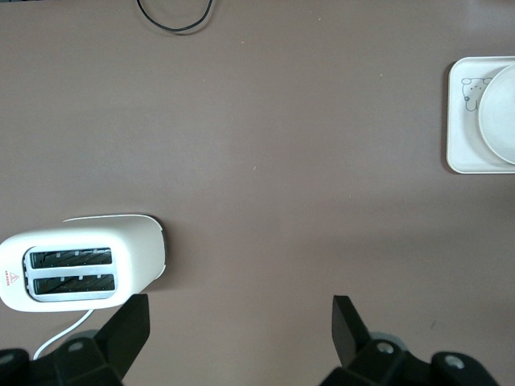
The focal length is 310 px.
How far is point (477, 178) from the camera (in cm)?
60.6
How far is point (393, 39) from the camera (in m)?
0.593
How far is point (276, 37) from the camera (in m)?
0.596
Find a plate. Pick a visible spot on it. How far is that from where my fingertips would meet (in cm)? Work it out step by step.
Where the fingertips would meet: pixel (240, 314), depth ~ 16.4 cm
Plate: pixel (496, 108), depth ~ 58.7 cm
Ahead = object depth - fingertip depth = 58.7 - 16.4 = 42.3 cm
Right of the fingertips ~ 45.8 cm
Down from the fingertips ~ -22.8 cm
Total distance = sqrt(ahead**2 + right**2 + down**2) = sqrt(42.3**2 + 45.8**2 + (-22.8)**2) = 66.4 cm
